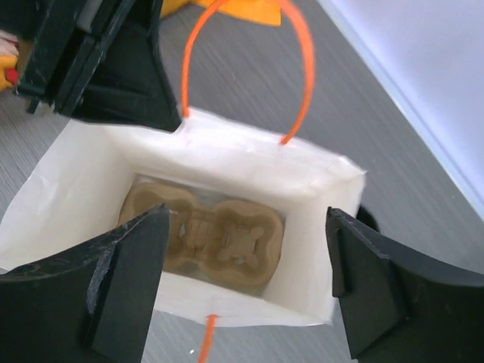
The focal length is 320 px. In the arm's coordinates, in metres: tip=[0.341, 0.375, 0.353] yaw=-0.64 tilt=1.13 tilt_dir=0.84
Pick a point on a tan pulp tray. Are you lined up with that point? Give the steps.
Tan pulp tray: at (231, 239)
Spot straight below the gripper: (208, 242)
Error right in the picture ~ 0.031 m
Error up in the picture ~ 0.005 m
Picture right, in the arm's axes = (cos(yaw), sin(yaw)) = (cos(-0.64), sin(-0.64)) = (0.802, -0.597)
Picture up, in the arm's axes = (-sin(yaw), cos(yaw)) = (0.597, 0.802)
Move = error right * picture right + error up * picture up = 0.031 * (0.802, -0.597) + 0.005 * (0.597, 0.802) = (0.028, -0.014) m
Target = tip + move = (0.341, 0.375) + (0.028, -0.014) = (0.369, 0.361) m
Length of the move = sqrt(0.028**2 + (-0.014)**2) = 0.031 m
Lined up (within 0.02 m)? 0.031 >= 0.02, so no
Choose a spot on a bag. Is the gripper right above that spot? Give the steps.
Bag: at (71, 199)
Spot straight below the gripper: (208, 242)
Error right in the picture ~ -0.114 m
Error up in the picture ~ 0.021 m
Picture right, in the arm's axes = (cos(yaw), sin(yaw)) = (cos(-0.64), sin(-0.64)) = (0.802, -0.597)
Picture up, in the arm's axes = (-sin(yaw), cos(yaw)) = (0.597, 0.802)
Move = error right * picture right + error up * picture up = -0.114 * (0.802, -0.597) + 0.021 * (0.597, 0.802) = (-0.079, 0.085) m
Target = tip + move = (0.341, 0.375) + (-0.079, 0.085) = (0.262, 0.460) m
Length of the move = sqrt((-0.079)**2 + 0.085**2) = 0.116 m
Lined up (within 0.02 m)? 0.116 >= 0.02, so no
